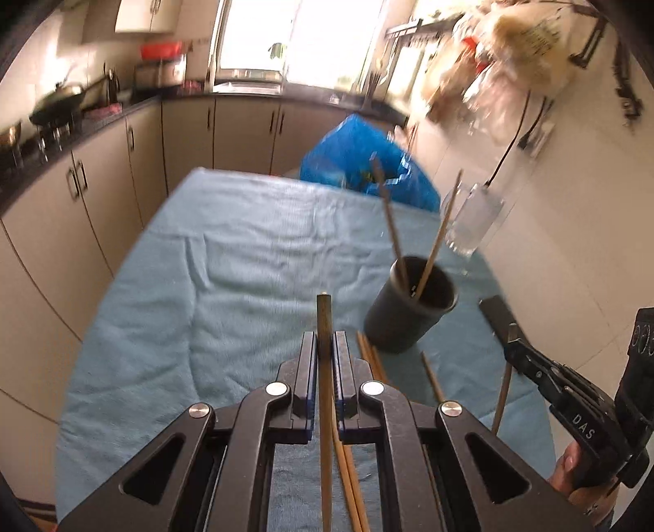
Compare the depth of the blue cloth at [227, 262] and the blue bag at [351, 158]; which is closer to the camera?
The blue cloth.
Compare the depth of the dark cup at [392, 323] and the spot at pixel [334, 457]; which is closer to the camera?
The spot at pixel [334, 457].
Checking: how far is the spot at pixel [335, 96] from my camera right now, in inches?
55.5 in.
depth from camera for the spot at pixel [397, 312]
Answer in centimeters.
25.3 cm.
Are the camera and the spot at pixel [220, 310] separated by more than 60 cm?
No.
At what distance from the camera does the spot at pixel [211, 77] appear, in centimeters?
116.9 cm.
